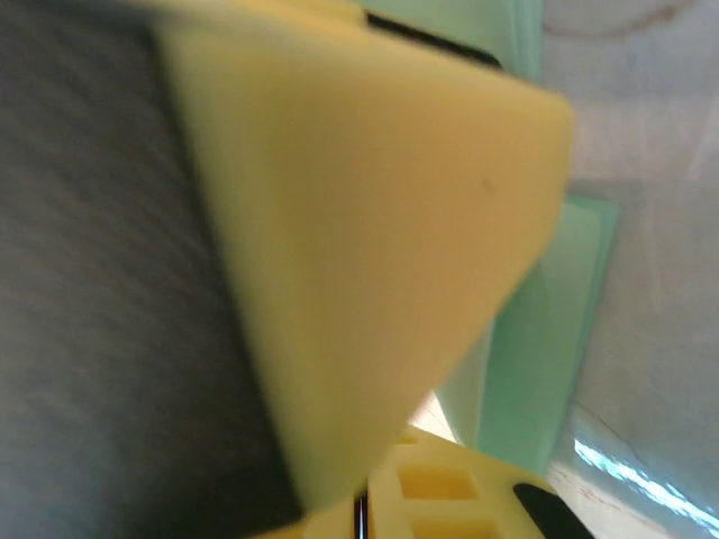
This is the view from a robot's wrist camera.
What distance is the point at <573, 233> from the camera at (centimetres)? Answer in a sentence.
The estimated depth of the point at <573, 233> from the camera is 7.0 cm.
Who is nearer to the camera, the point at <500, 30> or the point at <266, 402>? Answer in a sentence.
From the camera's viewpoint, the closer of the point at <500, 30> and the point at <266, 402> is the point at <266, 402>.
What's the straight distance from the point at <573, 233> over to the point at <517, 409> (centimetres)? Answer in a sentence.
The Euclidean distance from the point at <573, 233> to the point at <517, 409> measures 3.1 cm.
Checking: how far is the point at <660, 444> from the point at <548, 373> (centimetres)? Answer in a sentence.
The point at <660, 444> and the point at <548, 373> are 2.3 cm apart.
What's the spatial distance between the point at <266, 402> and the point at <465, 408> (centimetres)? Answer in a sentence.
A straight line from the point at <266, 402> to the point at <465, 408> would be 6.4 cm long.
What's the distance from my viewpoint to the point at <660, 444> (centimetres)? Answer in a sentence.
The camera sees the point at <660, 444> at a depth of 7.2 cm.
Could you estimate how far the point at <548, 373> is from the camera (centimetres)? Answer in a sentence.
The picture puts the point at <548, 373> at a depth of 7.1 cm.
